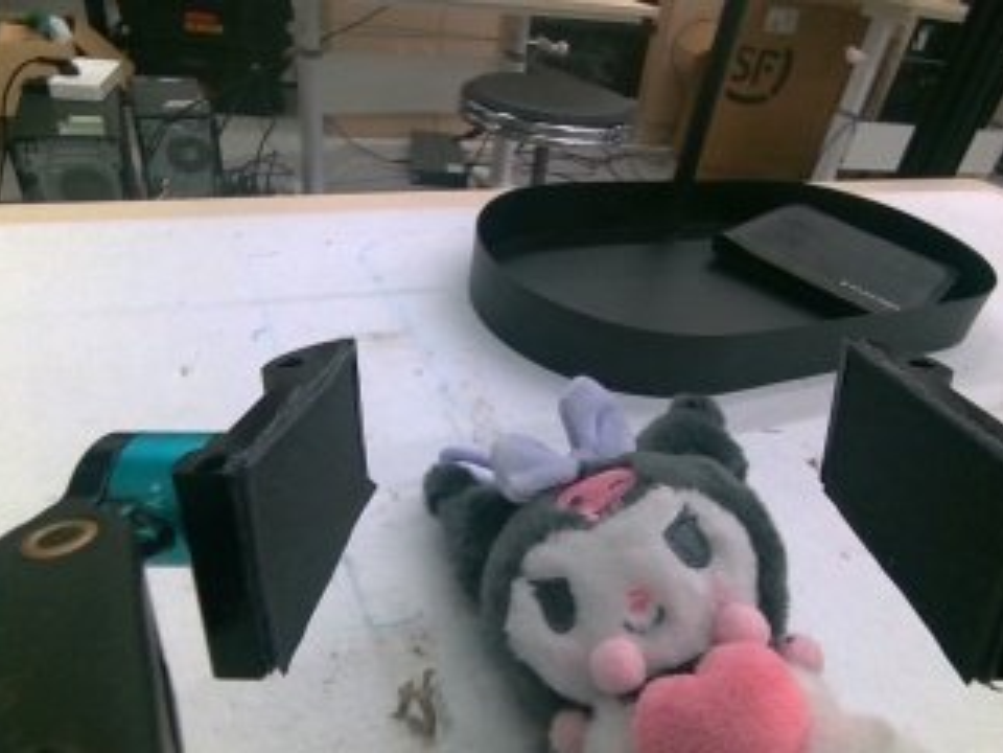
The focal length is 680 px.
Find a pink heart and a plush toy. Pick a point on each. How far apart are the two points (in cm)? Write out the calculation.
Pink heart: pixel (722, 710), depth ~ 10.2 cm
Plush toy: pixel (615, 547), depth ~ 12.8 cm
Gap in the image plane ~ 2.3 cm
Depth gap = 12.8 - 10.2 = 2.6 cm
Total distance = sqrt(gap in the image plane**2 + depth gap**2) = sqrt(2.3**2 + 2.6**2) = 3.5 cm
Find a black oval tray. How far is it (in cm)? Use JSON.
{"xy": [606, 296], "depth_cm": 33.6}
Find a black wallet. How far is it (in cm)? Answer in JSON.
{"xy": [800, 249], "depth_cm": 38.7}
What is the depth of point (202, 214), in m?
0.35
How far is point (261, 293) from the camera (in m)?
0.29
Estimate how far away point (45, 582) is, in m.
0.06
